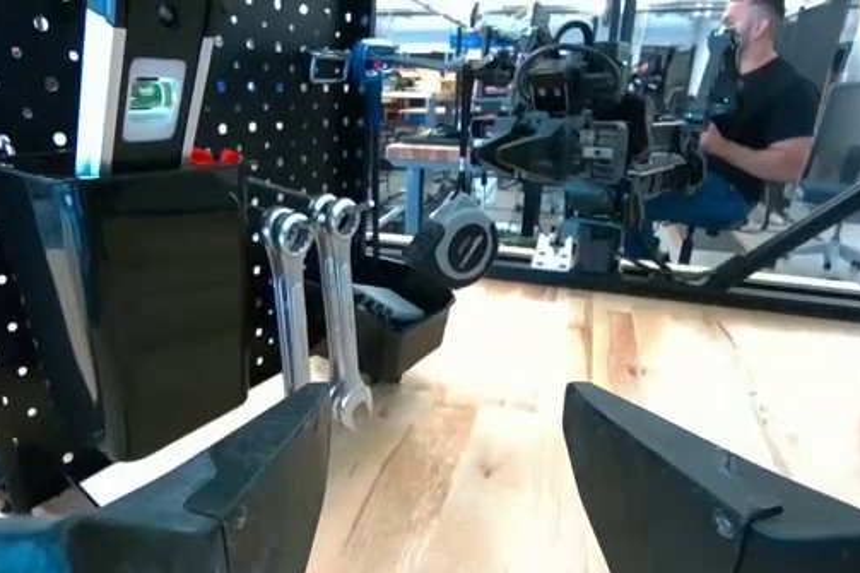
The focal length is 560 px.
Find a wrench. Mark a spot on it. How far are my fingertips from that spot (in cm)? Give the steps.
Where the fingertips would meet: pixel (456, 409), depth ≈ 11.0 cm
Wrench: pixel (335, 212), depth ≈ 30.4 cm
Ahead = object depth - fingertip depth = 30.4 - 11.0 = 19.4 cm
Right of the fingertips ≈ -4.8 cm
Down from the fingertips ≈ -7.4 cm
Straight-line distance = √(ahead² + right² + down²) = √(19.4² + (-4.8)² + (-7.4)²) = 21.3 cm
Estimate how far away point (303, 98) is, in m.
0.402
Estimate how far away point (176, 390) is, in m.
0.267
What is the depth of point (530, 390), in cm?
47.6
